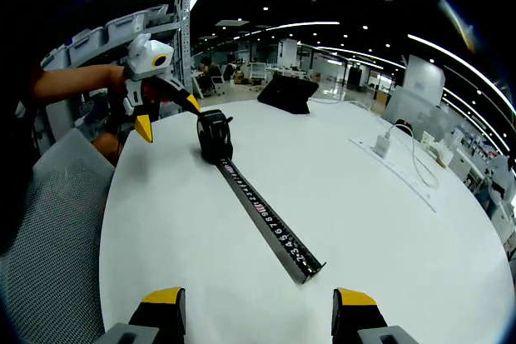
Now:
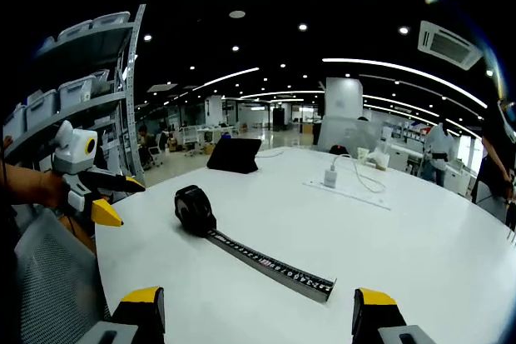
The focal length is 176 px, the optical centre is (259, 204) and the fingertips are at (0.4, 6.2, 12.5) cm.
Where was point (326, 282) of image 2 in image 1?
[314, 260]
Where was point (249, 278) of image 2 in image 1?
[236, 220]
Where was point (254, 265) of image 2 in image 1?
[247, 207]
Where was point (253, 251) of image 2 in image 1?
[254, 192]
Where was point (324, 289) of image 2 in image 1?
[306, 268]
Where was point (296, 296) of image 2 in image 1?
[274, 263]
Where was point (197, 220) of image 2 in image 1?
[210, 144]
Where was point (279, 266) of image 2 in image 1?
[271, 218]
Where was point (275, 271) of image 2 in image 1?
[264, 222]
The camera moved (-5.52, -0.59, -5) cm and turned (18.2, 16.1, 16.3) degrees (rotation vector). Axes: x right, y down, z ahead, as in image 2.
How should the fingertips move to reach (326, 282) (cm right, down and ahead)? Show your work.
In image 1: (314, 260)
Lens distortion: too large to triangulate
Estimated depth ~ 20.1 cm
Right of the camera ~ 8.7 cm
Down from the camera ~ 10.1 cm
Offset = (right, down, depth) - fingertips = (8.7, 10.1, 20.1) - (0.4, 6.2, 12.5) = (8.3, 3.9, 7.6) cm
Would closing now pinch that exact spot? no
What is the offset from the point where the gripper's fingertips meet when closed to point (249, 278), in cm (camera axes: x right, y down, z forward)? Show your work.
In image 1: (236, 220)
Lens distortion: small
Corrected for the turn = (236, 220) rotated by (-18.2, -16.1, -16.3) degrees = (193, 299)
Shift in x = 193 - 249 = -56 px
Pixels from centre = 193 - 259 = -66 px
Depth = (focal length * move right - pixels from centre * move ahead) / shift = (176 * (-5.52) - (-66) * (-5)) / (-56) = (-971.52 - 330) / (-56) = -1301.52 / (-56) = 23.2 cm
Right of the camera ~ -1.5 cm
Down from the camera ~ 10.4 cm
Offset = (right, down, depth) - fingertips = (-1.5, 10.4, 23.2) - (0.4, 6.2, 12.5) = (-1.9, 4.2, 10.7) cm
Would closing now pinch that exact spot? no
